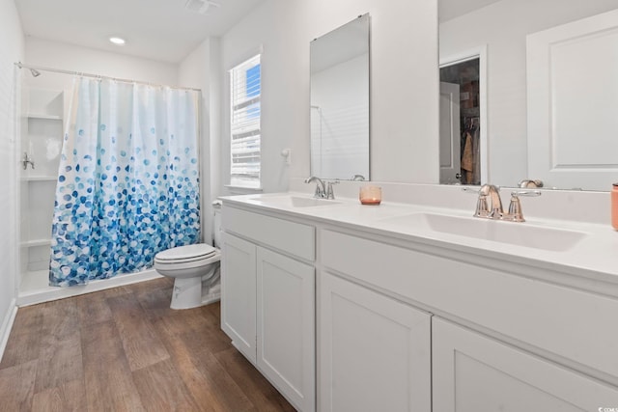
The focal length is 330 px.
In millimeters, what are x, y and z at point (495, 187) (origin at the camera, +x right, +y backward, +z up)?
(638, -1123, 63)

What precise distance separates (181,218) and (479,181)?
280 cm

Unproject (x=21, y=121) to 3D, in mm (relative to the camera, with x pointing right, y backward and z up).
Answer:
(-2492, -2854, 737)

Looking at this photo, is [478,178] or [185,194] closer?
[478,178]

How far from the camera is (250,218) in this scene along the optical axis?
164cm

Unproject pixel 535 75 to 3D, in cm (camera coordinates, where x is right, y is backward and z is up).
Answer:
(76, -110, 44)

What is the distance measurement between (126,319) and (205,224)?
1.32 meters

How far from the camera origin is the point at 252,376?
1.67 m

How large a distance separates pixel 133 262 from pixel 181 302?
0.91 meters

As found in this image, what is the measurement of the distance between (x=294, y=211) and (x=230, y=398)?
3.07 ft

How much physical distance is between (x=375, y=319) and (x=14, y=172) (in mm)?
2962

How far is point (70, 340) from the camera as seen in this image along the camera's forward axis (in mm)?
2049

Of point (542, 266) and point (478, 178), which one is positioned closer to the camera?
point (542, 266)

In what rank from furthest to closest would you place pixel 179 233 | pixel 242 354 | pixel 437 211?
1. pixel 179 233
2. pixel 242 354
3. pixel 437 211

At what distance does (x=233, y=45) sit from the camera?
9.71 ft

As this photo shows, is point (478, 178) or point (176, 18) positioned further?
point (176, 18)

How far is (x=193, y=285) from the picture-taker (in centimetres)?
255

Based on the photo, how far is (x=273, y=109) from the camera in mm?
2449

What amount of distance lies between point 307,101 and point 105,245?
87.6 inches

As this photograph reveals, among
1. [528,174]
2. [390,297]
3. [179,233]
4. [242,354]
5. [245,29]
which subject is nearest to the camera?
[390,297]

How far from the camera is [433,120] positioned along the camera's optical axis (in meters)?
1.41

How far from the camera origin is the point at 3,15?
209 cm

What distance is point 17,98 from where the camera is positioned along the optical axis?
2.60 meters
